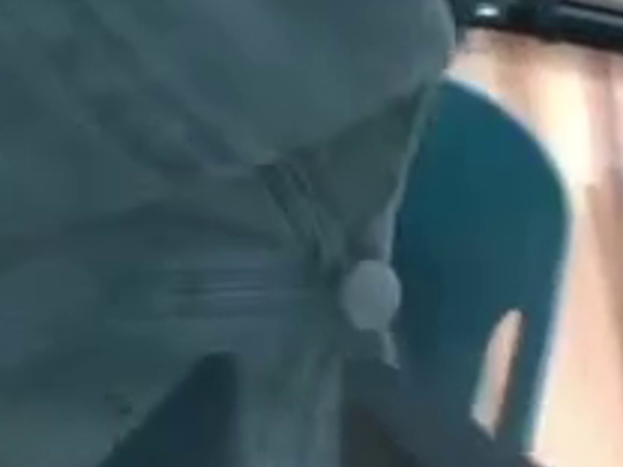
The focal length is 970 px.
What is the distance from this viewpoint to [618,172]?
52.2cm

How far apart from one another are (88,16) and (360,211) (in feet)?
0.126

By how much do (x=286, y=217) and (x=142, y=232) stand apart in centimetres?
1.8

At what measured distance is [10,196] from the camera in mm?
115

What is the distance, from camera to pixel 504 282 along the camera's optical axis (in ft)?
1.160

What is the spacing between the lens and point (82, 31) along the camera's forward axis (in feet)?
0.360

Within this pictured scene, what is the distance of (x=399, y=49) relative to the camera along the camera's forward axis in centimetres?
10.8

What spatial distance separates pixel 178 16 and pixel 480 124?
0.259m

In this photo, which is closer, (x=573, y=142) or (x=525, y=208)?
(x=525, y=208)

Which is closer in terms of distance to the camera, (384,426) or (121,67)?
(384,426)

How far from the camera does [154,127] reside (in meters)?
0.111

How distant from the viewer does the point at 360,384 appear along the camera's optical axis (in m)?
0.098

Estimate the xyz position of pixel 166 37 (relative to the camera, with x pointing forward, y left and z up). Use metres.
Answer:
(0.109, 0.017, 0.022)

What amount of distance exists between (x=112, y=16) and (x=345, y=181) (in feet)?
0.107

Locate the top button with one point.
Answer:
[372,294]

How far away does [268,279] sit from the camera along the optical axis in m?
0.116

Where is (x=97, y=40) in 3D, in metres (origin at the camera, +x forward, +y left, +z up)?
(0.110, 0.025, 0.022)

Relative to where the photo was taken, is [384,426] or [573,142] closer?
[384,426]
